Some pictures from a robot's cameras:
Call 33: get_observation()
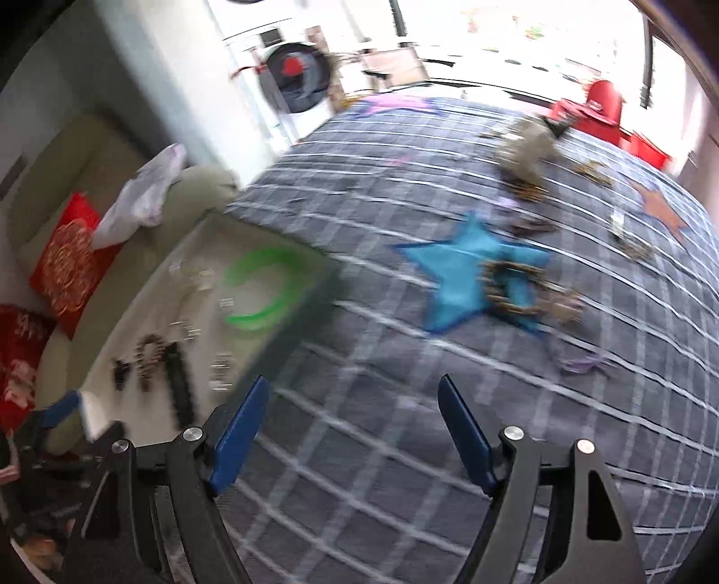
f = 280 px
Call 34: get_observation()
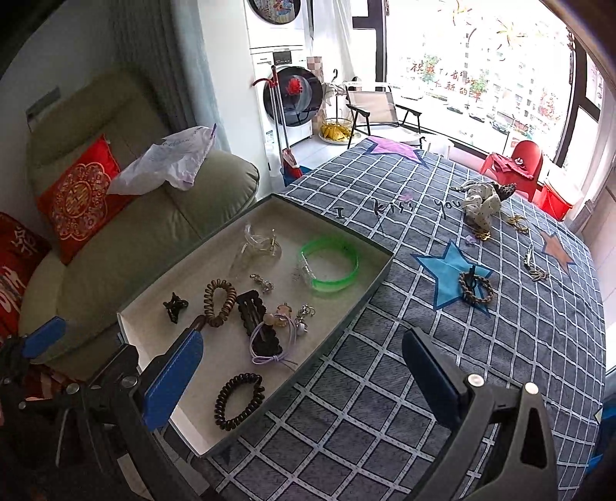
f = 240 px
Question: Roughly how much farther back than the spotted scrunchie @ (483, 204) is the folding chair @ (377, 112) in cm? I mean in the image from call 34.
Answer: Approximately 109.9 cm.

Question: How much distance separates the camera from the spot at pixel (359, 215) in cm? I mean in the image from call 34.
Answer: Approximately 36.2 cm.

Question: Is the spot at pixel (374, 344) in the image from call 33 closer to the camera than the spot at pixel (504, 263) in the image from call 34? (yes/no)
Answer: Yes.

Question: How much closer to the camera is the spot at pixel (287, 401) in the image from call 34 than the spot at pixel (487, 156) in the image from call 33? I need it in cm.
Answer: 7.2 cm.

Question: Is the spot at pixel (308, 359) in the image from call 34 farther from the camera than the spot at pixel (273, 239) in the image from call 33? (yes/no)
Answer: No.

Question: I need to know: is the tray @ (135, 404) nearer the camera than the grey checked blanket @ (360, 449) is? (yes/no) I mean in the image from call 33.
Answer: No.

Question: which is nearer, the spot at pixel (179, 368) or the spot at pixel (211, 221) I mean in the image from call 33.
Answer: The spot at pixel (179, 368).

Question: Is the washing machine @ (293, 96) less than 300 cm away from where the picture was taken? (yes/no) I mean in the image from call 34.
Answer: Yes.

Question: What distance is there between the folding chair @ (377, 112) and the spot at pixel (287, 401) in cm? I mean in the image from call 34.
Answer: Approximately 180.9 cm.

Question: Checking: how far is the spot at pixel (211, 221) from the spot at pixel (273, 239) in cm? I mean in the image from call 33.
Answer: Approximately 11.6 cm.

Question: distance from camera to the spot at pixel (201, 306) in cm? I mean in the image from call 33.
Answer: Approximately 24.3 cm.

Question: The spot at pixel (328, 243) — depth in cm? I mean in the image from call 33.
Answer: Approximately 24.8 cm.

